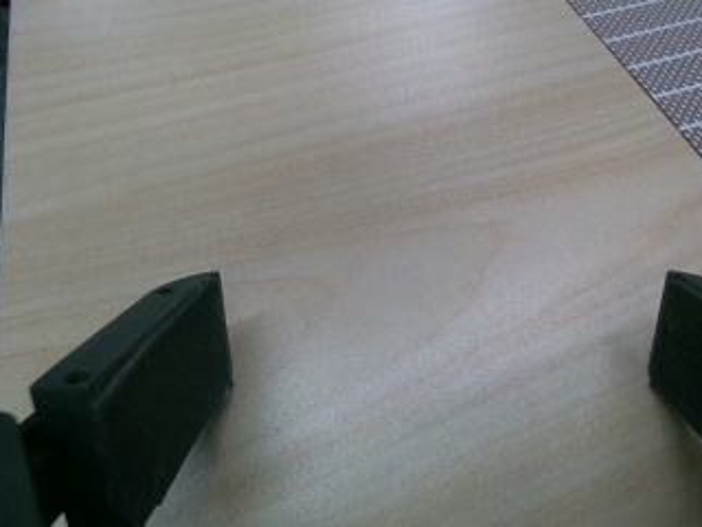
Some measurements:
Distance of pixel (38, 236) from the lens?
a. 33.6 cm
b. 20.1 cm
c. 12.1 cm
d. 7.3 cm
c
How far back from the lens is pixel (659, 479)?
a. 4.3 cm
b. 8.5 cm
b
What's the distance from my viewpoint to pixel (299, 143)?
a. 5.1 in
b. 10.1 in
a
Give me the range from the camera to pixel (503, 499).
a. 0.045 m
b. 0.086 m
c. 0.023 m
b
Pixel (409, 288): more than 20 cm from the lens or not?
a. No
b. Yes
a
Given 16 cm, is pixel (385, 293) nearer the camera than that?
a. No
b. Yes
b
